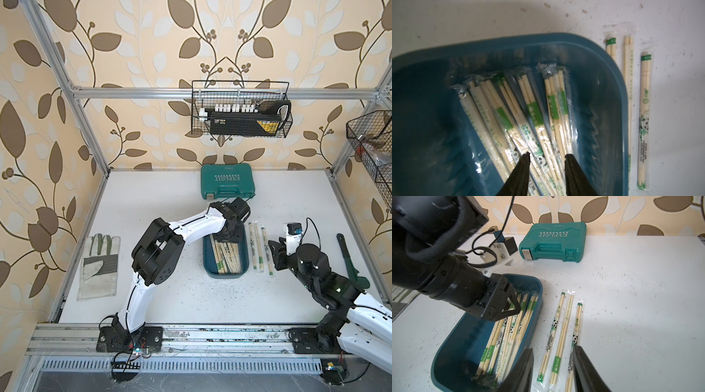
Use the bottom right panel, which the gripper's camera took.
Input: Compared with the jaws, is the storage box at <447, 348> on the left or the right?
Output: Left.
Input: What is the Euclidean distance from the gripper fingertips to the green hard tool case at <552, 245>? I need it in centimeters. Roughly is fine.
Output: 38 centimeters.
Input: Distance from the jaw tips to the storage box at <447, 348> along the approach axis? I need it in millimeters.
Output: 90 millimeters.
